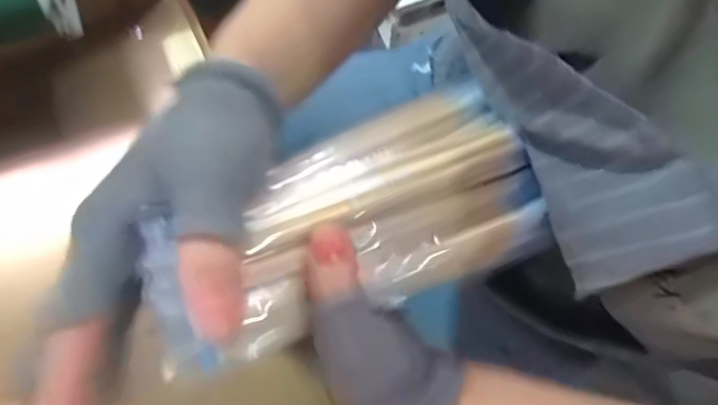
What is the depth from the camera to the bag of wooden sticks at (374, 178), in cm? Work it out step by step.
Edges: (147, 303), (525, 152)
Actual size across the view ~ 18.3 cm
Size in the image = sqrt((525 - 147)**2 + (303 - 152)**2) = 407 px
Focal length ~ 560 px
Distance from the camera = focal length * actual size / size in the image = 560 * 18.3 / 407 = 25.2 cm
